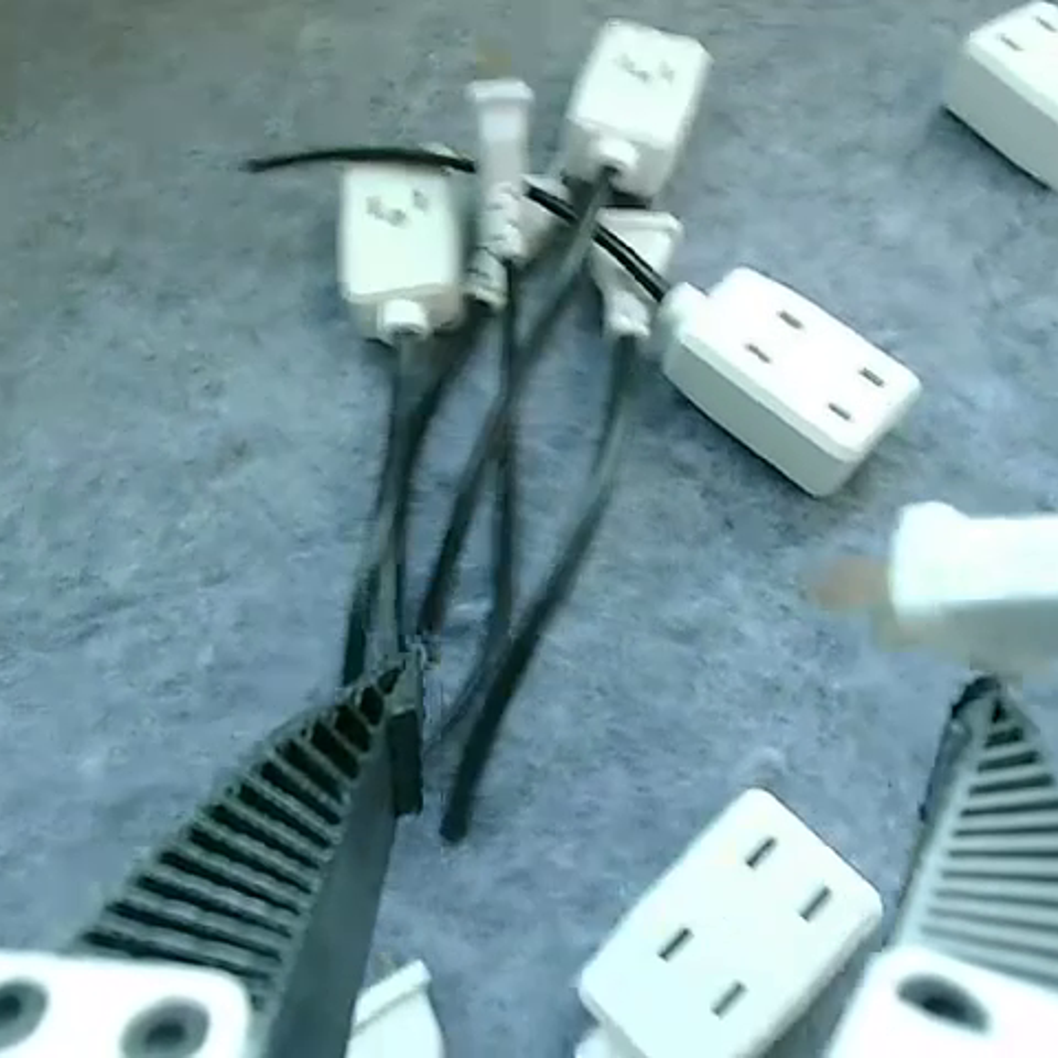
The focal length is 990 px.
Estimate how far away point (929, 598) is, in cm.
9.6
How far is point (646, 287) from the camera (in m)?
0.24
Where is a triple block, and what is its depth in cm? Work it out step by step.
Location: (790, 375)
Endpoints: (674, 291), (874, 443)
Apparent size = √((874 − 674)² + (443 − 291)²) = 251 px
Actual size ≈ 5.4 cm
Distance = focal length × actual size ÷ apparent size = 990 × 5.4 ÷ 251 = 21.3 cm
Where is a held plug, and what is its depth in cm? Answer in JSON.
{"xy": [1028, 585], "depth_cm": 9.2}
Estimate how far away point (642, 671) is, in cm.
20.5
